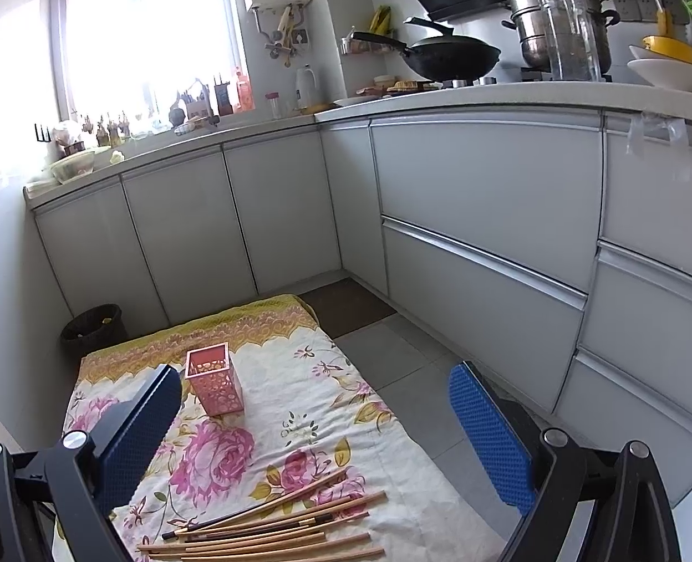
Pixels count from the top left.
* **depth at the floral cloth near (322, 396) (metres):** 0.56
* **the spot at pixel (119, 128) vs the spot at pixel (449, 228) nearer camera:** spot at pixel (449, 228)
* **line length the floral cloth near (322, 396) to the spot at pixel (449, 228) (metres):** 0.53
* **the spot at pixel (426, 222) range from camera (metres):** 0.92
* **lens-to-spot at pixel (118, 310) distance (metres):** 1.01
* **the spot at pixel (308, 108) distance from viewpoint (metres):** 1.55
* **distance the spot at pixel (308, 108) to the spot at pixel (154, 422) (metres):** 1.72
* **the spot at pixel (520, 359) minus the spot at pixel (154, 422) depth (metres):** 0.65
